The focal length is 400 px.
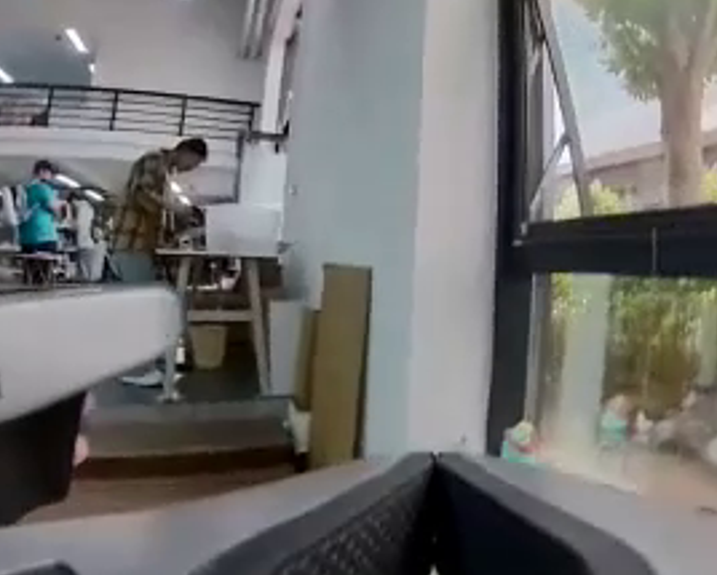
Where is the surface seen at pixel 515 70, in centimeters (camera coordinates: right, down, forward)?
(41.2, -59.5, 94.6)

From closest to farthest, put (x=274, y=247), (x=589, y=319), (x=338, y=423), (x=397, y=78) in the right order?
(x=589, y=319)
(x=397, y=78)
(x=338, y=423)
(x=274, y=247)

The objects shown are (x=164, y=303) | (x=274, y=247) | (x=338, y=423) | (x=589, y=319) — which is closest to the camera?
(x=164, y=303)

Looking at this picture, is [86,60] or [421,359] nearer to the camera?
[421,359]

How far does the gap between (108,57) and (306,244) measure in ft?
20.084

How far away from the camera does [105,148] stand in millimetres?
5839

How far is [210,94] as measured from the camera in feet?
20.533

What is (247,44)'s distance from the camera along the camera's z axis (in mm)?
6144

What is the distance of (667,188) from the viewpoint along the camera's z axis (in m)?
0.625

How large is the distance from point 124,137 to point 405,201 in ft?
21.756

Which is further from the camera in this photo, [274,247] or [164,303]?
[274,247]

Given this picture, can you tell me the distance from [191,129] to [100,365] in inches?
283.19

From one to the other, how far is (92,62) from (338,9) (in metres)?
5.998

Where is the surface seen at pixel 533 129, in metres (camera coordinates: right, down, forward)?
(0.461, -0.426, 0.955)

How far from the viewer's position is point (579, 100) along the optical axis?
0.832 metres

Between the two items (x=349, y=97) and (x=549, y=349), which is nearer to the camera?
(x=549, y=349)

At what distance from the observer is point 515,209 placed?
971 mm

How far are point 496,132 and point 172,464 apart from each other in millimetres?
1710

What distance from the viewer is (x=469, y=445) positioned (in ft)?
3.314

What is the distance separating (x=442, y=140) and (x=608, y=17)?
0.513m

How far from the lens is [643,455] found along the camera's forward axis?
2.543 feet

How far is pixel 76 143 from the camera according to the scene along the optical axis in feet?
18.589

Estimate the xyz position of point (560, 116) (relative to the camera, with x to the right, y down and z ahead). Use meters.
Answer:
(0.518, -0.451, 0.904)
